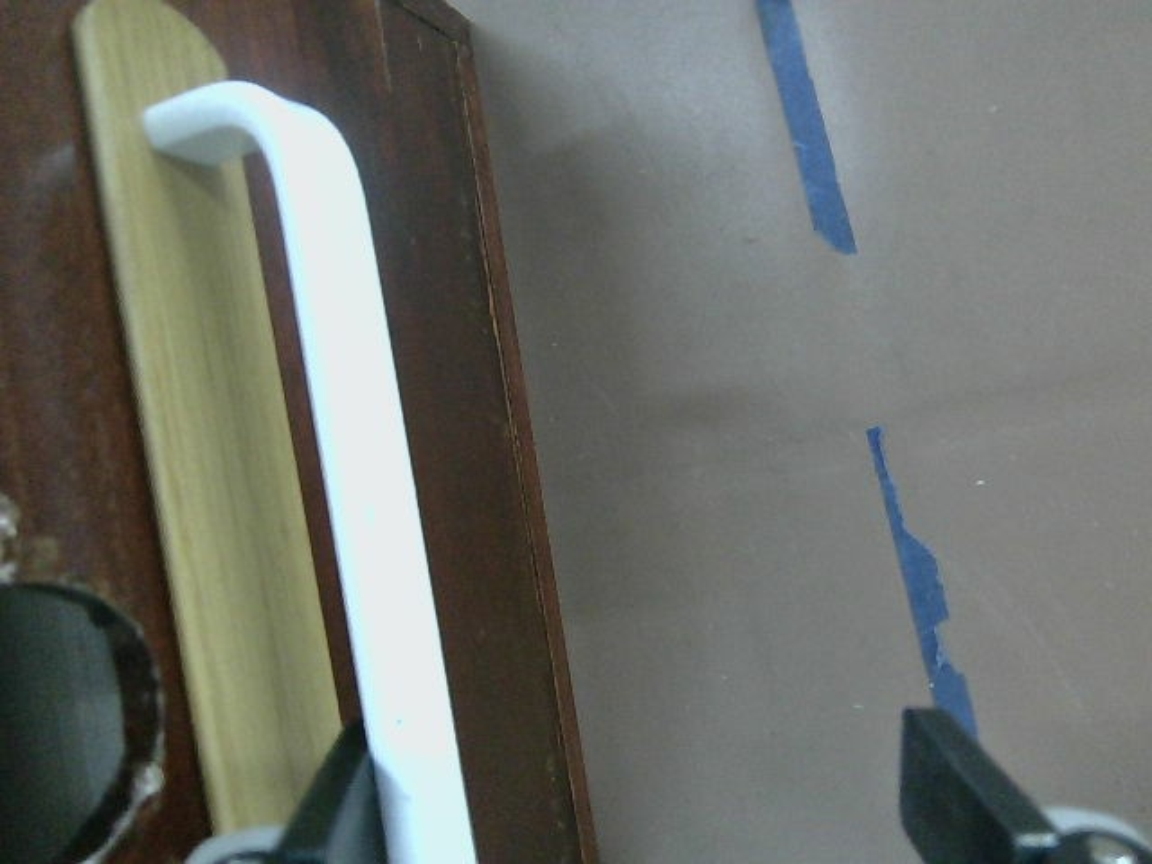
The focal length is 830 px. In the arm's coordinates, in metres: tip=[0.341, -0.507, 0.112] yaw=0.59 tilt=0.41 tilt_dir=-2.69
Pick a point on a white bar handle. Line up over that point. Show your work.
White bar handle: at (222, 121)
Spot straight below the gripper: (761, 601)
Error right in the image ≈ -0.058 m
Error up in the image ≈ 0.112 m
Image right, in the arm's axes = (cos(yaw), sin(yaw)) = (cos(0.59), sin(0.59)) = (0.831, 0.556)
Image up, in the arm's axes = (-sin(yaw), cos(yaw)) = (-0.556, 0.831)
Move = error right * image right + error up * image up = -0.058 * (0.831, 0.556) + 0.112 * (-0.556, 0.831) = (-0.110, 0.061) m
New position = tip + move = (0.341, -0.507) + (-0.110, 0.061) = (0.231, -0.446) m
Distance to move = sqrt((-0.110)^2 + 0.061^2) = 0.126 m
Lined up before the move (within 0.02 m)? 0.126 >= 0.02, so no
